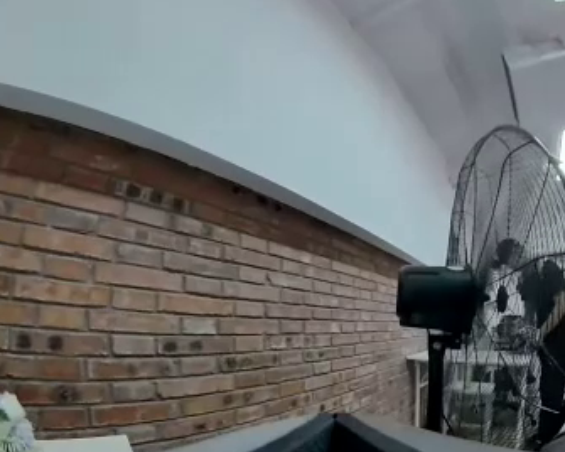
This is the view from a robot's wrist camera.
Estimate the distance from the camera to point (x=142, y=383). [centimetres]
=> 55.4 cm.
How far from the camera would you say point (x=511, y=108) is, in centimetres?
=> 198.3 cm.
For this image, is the camera closer to point (x=321, y=228) or not, when compared with point (x=206, y=292)?
=> No.
How far off is point (x=289, y=231) from whoever took this picture, in centimetres?
=> 104.5 cm.
Let me know the depth of point (x=466, y=123). [centimetres]
=> 241.7 cm.
How far does point (x=412, y=203) lie from the point of view of this shot, in centimetres?
=> 169.2 cm.
